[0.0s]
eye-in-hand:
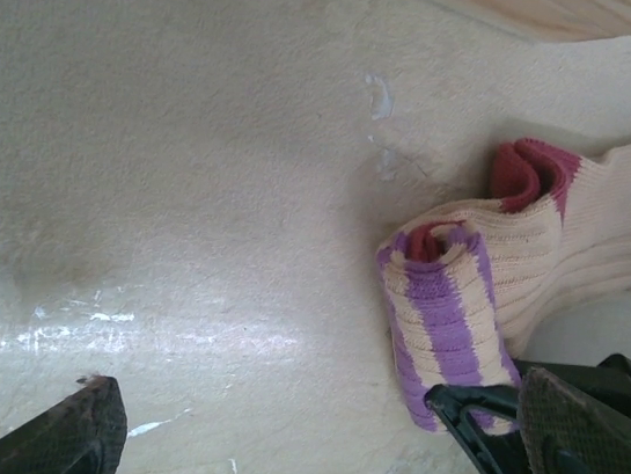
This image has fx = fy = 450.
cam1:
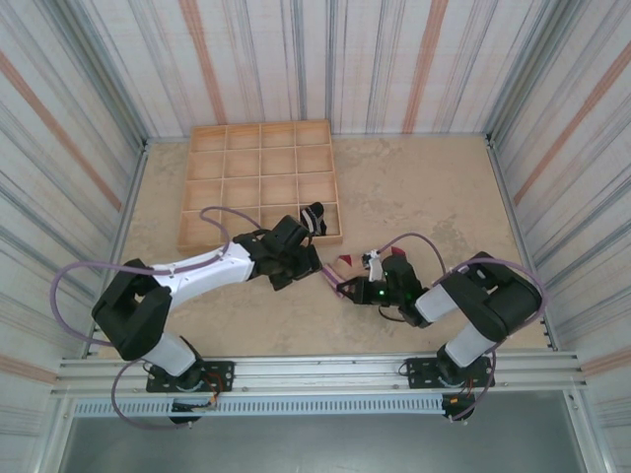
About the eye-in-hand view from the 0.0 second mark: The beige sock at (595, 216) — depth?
20.7 cm
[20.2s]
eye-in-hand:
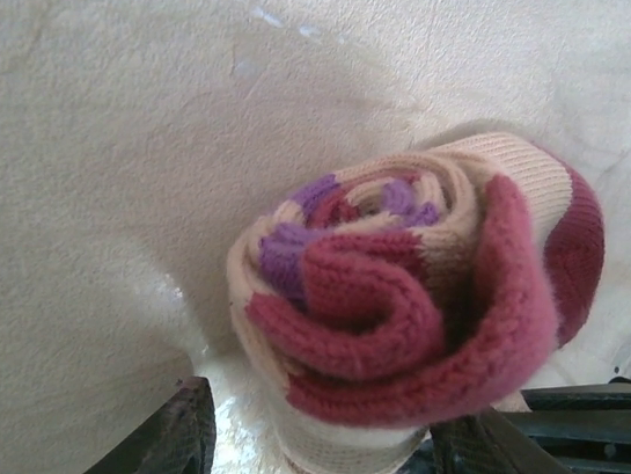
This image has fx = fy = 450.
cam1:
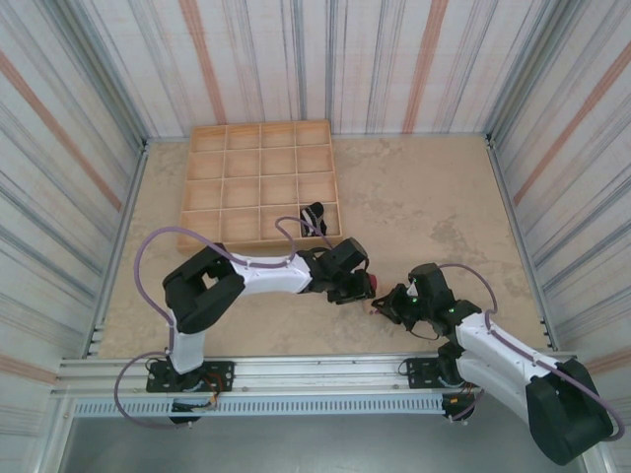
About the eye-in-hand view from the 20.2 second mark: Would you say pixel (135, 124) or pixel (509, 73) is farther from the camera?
Pixel (509, 73)
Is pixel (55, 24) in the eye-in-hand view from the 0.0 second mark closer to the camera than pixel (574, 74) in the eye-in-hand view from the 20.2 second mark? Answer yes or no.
Yes
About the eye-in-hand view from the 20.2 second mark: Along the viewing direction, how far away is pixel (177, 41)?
7.6 cm
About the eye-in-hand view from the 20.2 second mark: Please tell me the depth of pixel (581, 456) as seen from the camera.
10.6 cm
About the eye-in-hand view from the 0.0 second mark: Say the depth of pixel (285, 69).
13.2 cm
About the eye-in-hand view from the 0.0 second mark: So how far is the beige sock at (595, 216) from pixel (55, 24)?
22.0 cm
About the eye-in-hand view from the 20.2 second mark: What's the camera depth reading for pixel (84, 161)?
7.3 cm
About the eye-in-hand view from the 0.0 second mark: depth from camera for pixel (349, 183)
15.1 cm
